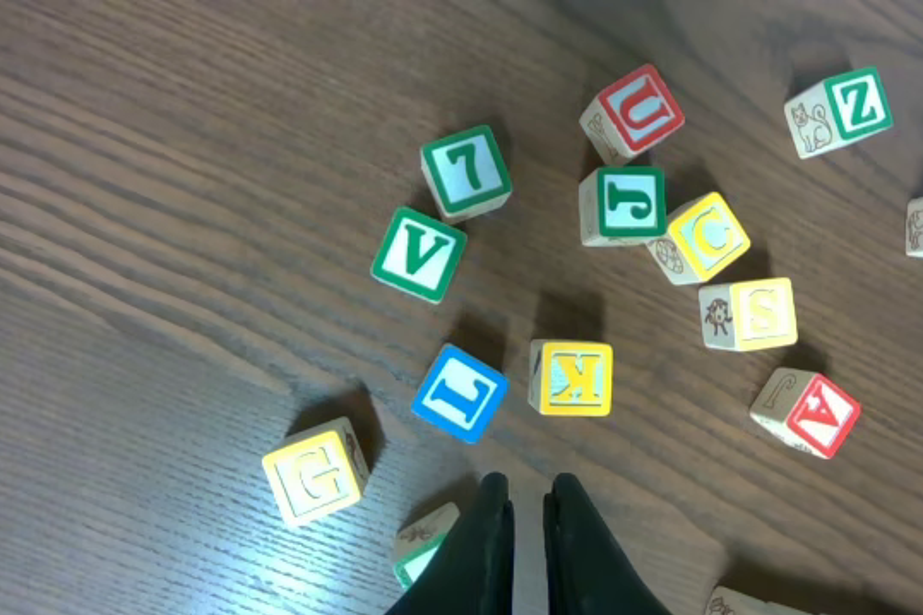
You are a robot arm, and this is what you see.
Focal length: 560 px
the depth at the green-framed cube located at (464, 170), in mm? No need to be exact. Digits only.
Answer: 224
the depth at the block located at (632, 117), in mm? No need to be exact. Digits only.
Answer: 236
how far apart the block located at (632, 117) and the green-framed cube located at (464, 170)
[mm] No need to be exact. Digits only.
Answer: 75
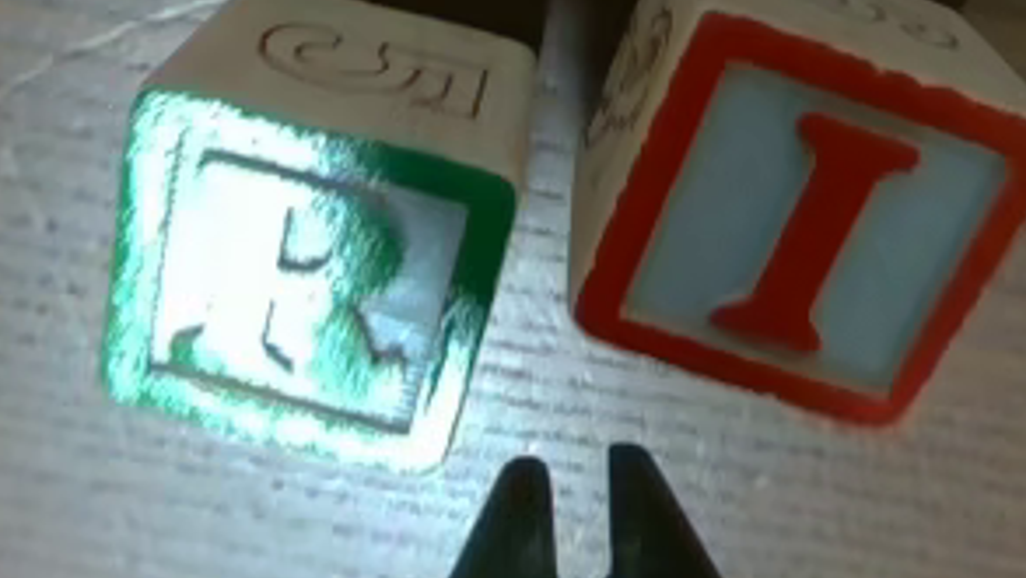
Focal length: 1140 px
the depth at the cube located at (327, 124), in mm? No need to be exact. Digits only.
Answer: 84
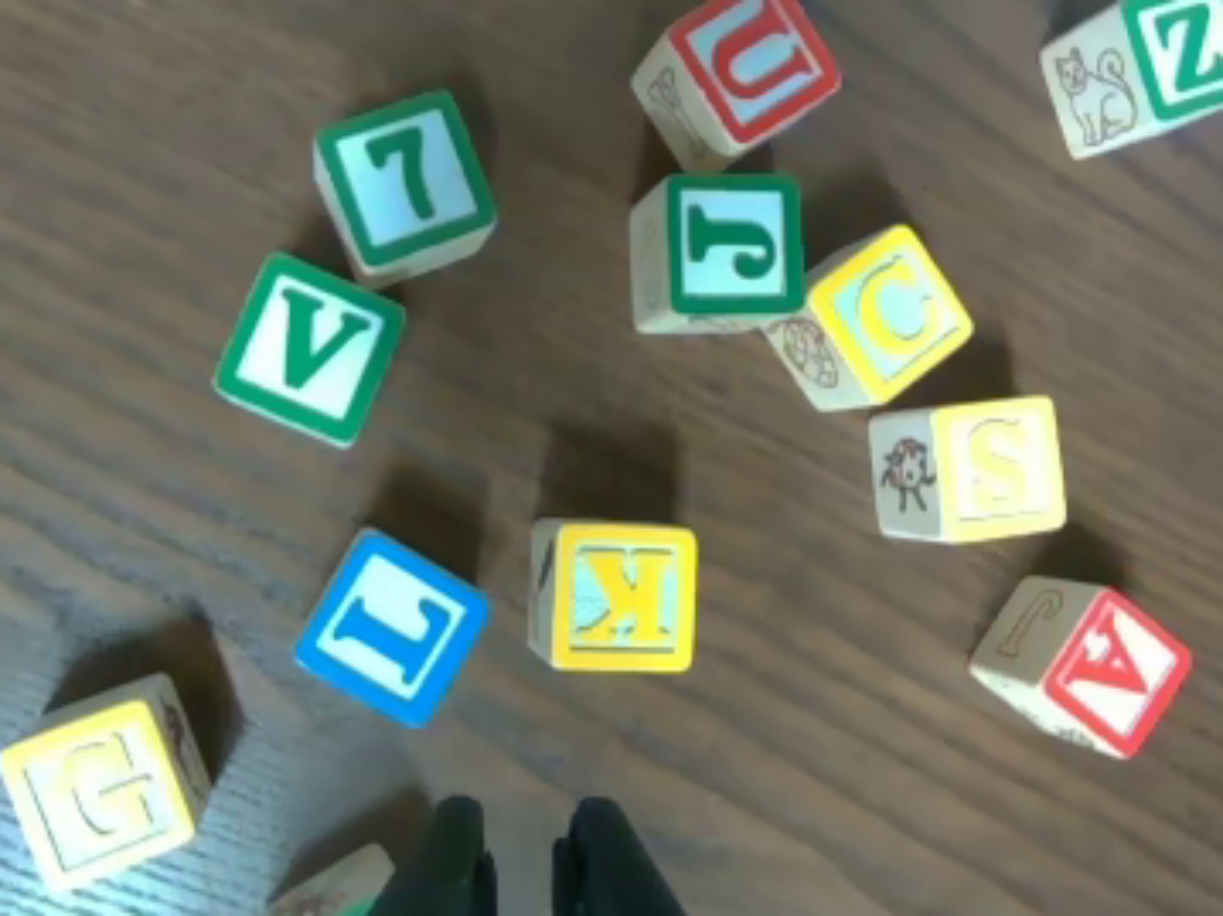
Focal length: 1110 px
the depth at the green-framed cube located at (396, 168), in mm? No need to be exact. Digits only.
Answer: 222
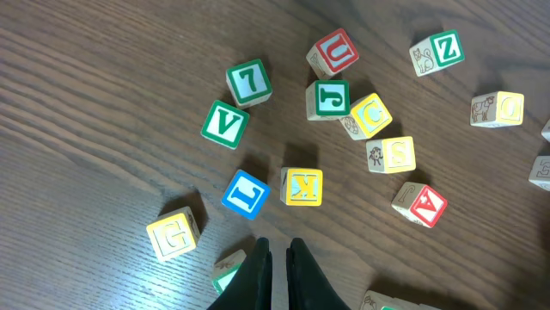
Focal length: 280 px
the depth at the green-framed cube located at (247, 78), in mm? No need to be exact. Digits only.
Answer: 222
